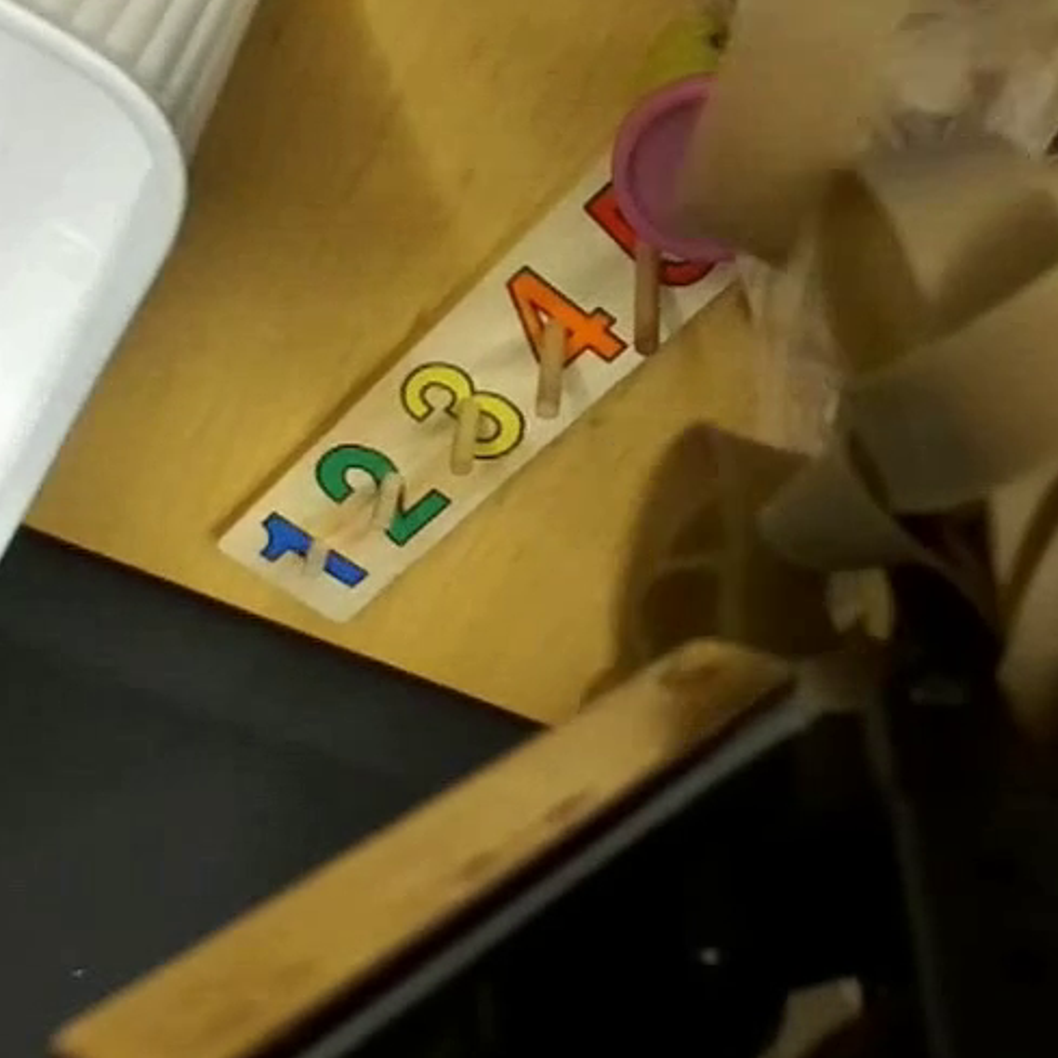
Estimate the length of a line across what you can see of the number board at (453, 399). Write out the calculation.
True size ≈ 5.2 cm
Endpoints: (409, 353), (521, 468)
Size in the image = √((521 − 409)² + (468 − 353)²) = 161 px
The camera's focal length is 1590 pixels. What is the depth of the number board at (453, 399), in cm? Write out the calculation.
Distance = focal length × true size / size in the image = 1590 × 5.2 / 161 = 51.4 cm
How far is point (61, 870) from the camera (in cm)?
60.6
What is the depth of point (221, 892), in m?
0.61
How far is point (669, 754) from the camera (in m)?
0.12
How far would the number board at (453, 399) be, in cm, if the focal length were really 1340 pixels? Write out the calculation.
Distance = focal length × true size / size in the image = 1340 × 5.2 / 161 = 43.3 cm
